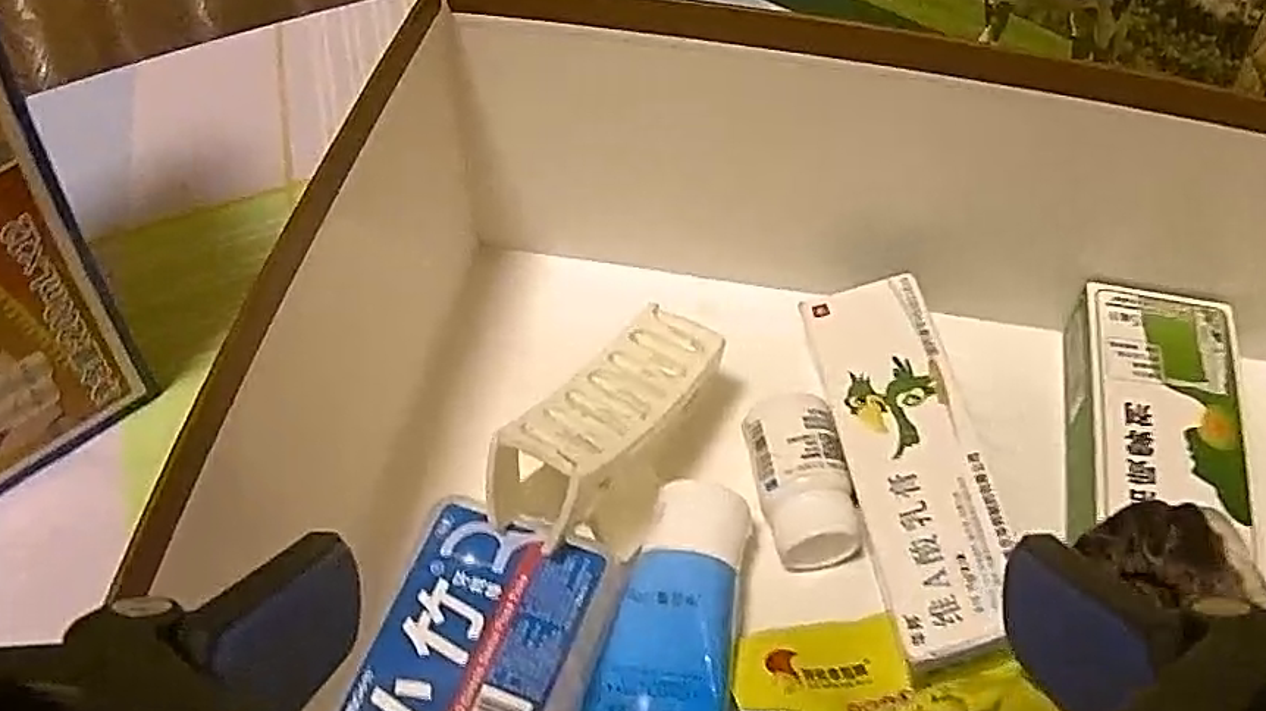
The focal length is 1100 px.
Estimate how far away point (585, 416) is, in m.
0.29
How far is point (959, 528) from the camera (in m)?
0.29
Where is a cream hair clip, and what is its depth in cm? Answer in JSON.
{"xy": [608, 416], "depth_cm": 29.5}
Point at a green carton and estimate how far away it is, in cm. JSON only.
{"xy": [1152, 401], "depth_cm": 32.4}
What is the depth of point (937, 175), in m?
0.34
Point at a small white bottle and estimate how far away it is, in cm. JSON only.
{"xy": [802, 475], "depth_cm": 31.2}
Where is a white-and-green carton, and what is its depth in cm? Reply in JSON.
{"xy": [909, 453], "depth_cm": 30.9}
